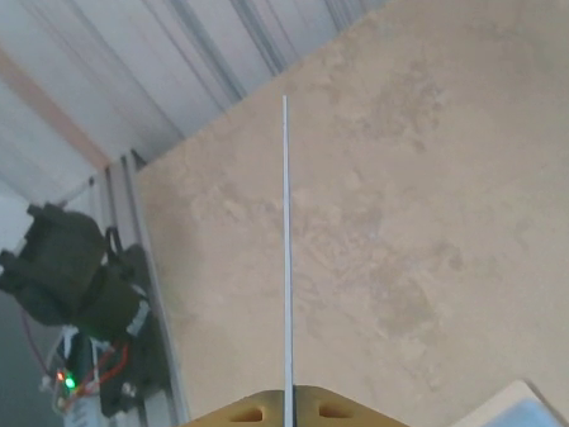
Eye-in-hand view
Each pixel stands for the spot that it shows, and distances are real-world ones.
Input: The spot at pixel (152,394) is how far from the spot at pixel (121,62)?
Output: 446 mm
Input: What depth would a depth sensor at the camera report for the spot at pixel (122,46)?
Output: 667 mm
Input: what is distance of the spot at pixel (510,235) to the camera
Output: 379 mm
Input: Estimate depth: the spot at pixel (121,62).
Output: 679 mm
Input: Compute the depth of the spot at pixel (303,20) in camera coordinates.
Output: 727 mm
